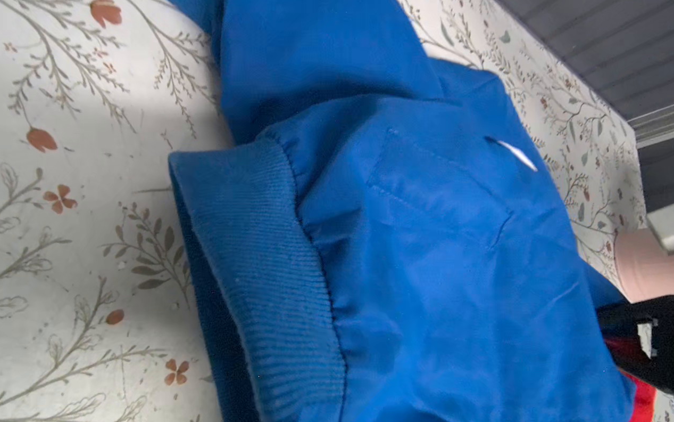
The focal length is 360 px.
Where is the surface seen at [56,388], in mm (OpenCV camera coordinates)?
(-118, 69, 129)

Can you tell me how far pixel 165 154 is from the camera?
18.2cm

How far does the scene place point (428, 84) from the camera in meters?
0.233

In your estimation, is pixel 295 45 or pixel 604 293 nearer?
pixel 295 45

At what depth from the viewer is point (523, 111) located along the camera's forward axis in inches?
17.92

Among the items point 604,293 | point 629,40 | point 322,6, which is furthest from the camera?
point 629,40

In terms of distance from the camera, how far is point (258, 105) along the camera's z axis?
7.42 inches

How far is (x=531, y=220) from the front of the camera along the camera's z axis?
23.5 centimetres

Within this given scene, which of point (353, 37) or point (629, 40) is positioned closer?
point (353, 37)

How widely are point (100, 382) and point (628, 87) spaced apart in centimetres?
82.4

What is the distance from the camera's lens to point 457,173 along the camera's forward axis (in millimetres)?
193

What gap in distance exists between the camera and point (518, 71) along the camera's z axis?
0.470m

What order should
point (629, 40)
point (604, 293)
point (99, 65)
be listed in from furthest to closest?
point (629, 40), point (604, 293), point (99, 65)

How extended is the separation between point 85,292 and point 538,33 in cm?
64.0

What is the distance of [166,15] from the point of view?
20.1 cm

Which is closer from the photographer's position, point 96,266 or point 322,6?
point 96,266

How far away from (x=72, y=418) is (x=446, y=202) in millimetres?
194

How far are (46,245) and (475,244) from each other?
0.211 m

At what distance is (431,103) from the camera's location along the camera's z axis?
0.632 feet

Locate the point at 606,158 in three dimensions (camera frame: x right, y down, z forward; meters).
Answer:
(0.382, -0.066, 0.592)

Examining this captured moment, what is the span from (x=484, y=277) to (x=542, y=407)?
69 mm

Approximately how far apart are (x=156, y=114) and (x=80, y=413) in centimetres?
13.9

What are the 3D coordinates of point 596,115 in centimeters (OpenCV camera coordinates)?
(37.0, -12.5, 60.1)
